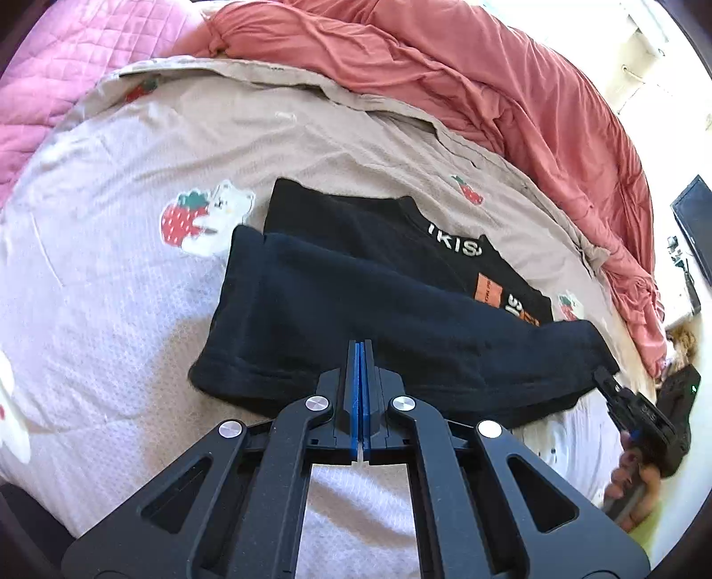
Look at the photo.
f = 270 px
Input: Guess how far the bunched red duvet located at (x=489, y=80) is from the lens. Answer in mm. No need to be exact.
Output: 415 mm
Input: How far is the small black T-shirt located at (x=356, y=293) from me, looking through this camera (mm)? No need to be exact.
Output: 181 mm
Input: Estimate the camera's range to point (x=191, y=229). Answer in mm. No need to be exact.
Output: 207 mm
